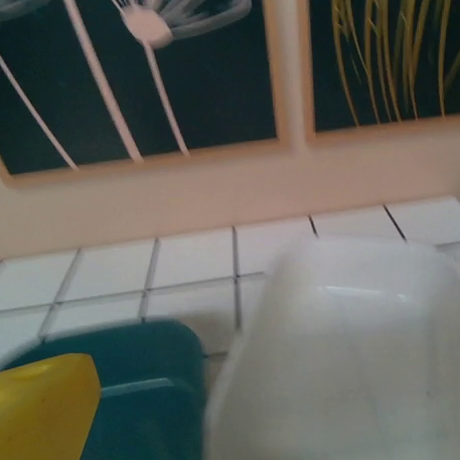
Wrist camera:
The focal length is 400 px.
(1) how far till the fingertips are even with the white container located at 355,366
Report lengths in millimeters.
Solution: 179 mm
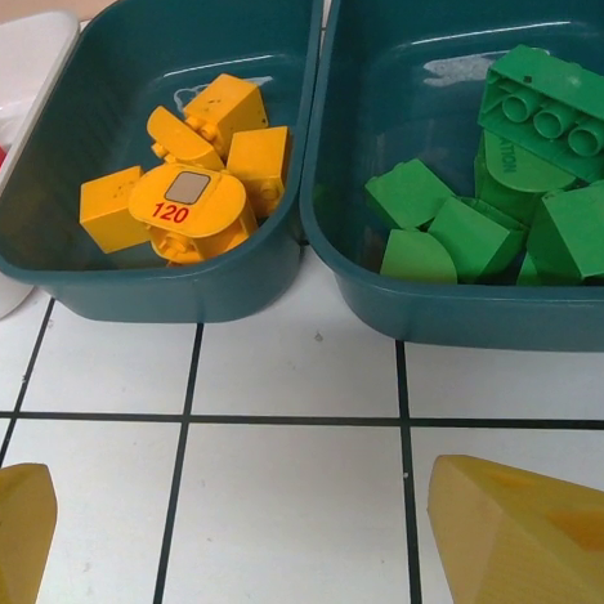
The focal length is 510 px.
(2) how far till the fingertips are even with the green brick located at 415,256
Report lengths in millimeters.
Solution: 131 mm
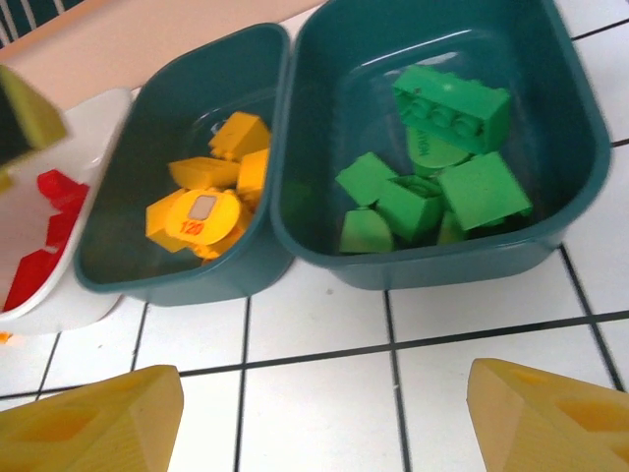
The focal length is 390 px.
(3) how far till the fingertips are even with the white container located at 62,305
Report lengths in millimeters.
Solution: 166 mm
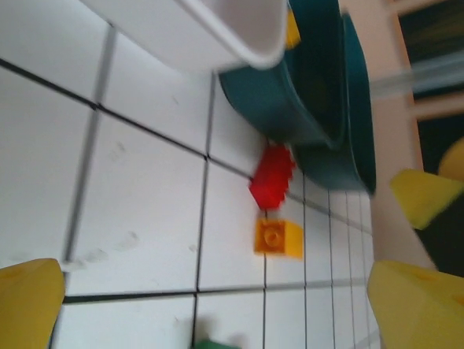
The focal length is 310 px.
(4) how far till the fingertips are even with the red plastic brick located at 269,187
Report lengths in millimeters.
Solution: 178 mm
